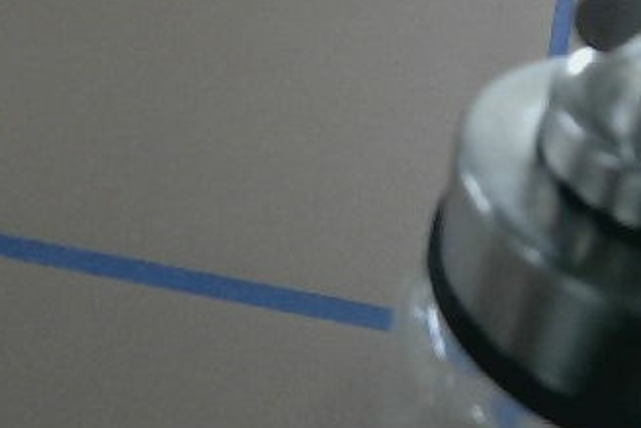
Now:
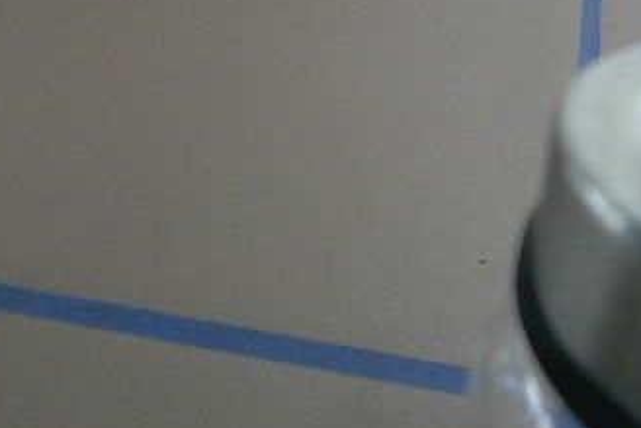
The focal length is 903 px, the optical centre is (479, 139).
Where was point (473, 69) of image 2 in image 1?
[449, 54]
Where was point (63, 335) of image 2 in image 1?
[69, 281]
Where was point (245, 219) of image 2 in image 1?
[232, 185]
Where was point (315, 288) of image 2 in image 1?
[292, 245]
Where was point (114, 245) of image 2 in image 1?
[115, 206]
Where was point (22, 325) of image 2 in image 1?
[33, 272]
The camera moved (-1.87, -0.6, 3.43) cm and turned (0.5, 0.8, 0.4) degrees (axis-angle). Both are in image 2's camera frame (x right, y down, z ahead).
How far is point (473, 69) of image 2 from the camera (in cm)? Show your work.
In image 1: (449, 54)
Lens distortion: small
With the camera's turn undone = (449, 54) rotated by (-0.5, -0.8, -0.4) degrees = (436, 62)
Disparity in x = 436 - 473 = -37 px
Pixels from centre = 436 - 479 = -43 px
Depth = (focal length · move right - pixels from centre · move ahead) / disparity = (903 · (-1.87) - (-43) · 3.43) / (-37) = (-1688.61 - (-147.49)) / (-37) = -1541.12 / (-37) = 41.7 cm
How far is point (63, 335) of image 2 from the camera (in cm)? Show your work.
In image 1: (69, 281)
Lens distortion: small
With the camera's turn undone = (69, 281) rotated by (-0.5, -0.8, -0.4) degrees = (54, 293)
Disparity in y = 293 - 335 = -42 px
Pixels from centre = 293 - 139 = 154 px
Depth = (focal length · move down - pixels from centre · move ahead) / disparity = (903 · (-0.6) - 154 · 3.43) / (-42) = (-541.8 - 528.22) / (-42) = -1070.02 / (-42) = 25.5 cm
